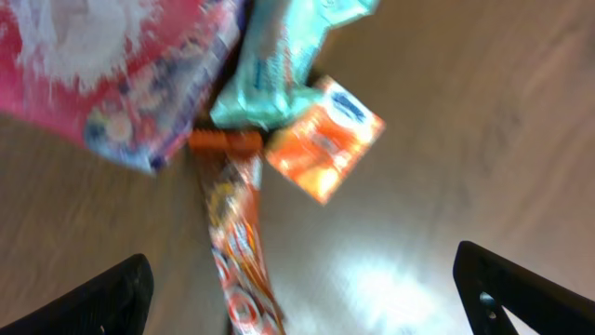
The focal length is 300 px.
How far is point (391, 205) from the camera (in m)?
0.248
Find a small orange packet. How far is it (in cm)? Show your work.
Pixel: (317, 149)
Endpoints: (291, 180), (355, 98)
Size in the image = sqrt((355 - 291)^2 + (180 - 98)^2) = 104 px
Physical size: about 7.0 cm
Distance = focal length * physical size / size in the image = 300 * 7.0 / 104 = 20.2 cm
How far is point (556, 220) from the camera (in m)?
0.282
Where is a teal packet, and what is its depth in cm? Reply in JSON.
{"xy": [265, 98], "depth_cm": 18.3}
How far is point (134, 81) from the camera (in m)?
0.152
